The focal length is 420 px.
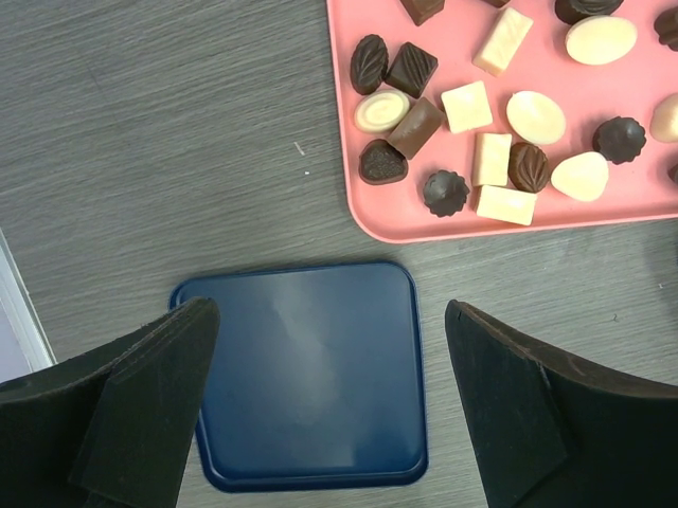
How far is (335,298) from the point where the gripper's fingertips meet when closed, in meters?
0.16

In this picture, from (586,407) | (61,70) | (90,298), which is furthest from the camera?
(90,298)

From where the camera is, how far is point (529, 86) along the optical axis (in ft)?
0.88

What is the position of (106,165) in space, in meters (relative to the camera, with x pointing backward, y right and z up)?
(-0.301, -0.171, 0.066)

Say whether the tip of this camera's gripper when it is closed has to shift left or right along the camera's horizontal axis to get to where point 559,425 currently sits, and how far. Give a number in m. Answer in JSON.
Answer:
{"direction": "right", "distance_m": 0.043}

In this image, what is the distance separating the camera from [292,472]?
0.35m

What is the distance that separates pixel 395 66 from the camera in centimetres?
26.0

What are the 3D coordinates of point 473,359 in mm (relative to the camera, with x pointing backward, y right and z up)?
(-121, 39, -30)

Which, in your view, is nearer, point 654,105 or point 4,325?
point 654,105

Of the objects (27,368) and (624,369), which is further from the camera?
(27,368)

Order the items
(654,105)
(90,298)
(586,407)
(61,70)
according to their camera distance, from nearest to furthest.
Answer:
(586,407) → (654,105) → (61,70) → (90,298)

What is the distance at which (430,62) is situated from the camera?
25.8cm

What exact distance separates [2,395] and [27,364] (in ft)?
1.15

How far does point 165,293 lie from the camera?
319 millimetres

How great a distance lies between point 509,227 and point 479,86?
0.09m

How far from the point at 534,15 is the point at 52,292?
0.40m

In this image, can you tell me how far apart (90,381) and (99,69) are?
0.29 m

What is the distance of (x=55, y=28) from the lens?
0.931 feet

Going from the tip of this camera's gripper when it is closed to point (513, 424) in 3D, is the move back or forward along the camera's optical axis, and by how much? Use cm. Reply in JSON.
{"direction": "back", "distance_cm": 5.5}

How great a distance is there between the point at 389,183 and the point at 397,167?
1.6cm

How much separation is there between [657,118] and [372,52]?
0.19 metres

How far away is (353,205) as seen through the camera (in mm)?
282

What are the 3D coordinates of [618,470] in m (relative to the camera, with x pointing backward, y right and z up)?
(-0.062, 0.042, -0.032)

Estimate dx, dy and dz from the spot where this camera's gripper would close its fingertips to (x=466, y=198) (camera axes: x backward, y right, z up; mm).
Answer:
(-120, 85, 56)

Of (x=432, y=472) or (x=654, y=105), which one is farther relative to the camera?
(x=432, y=472)

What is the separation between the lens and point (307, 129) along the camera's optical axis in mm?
287

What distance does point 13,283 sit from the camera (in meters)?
0.33
